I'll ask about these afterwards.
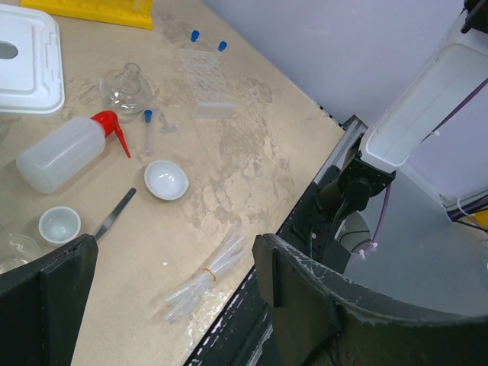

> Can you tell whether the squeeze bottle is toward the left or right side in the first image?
Left
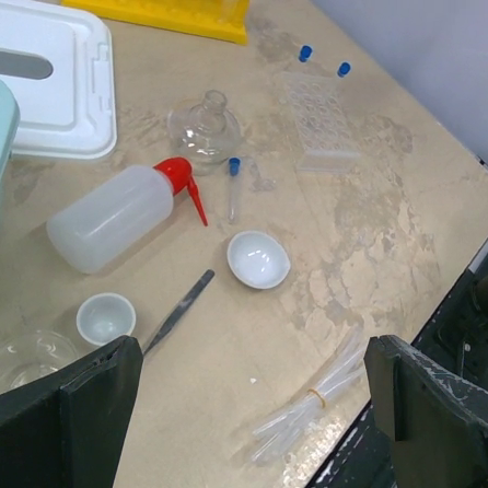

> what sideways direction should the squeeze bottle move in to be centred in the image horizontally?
Right
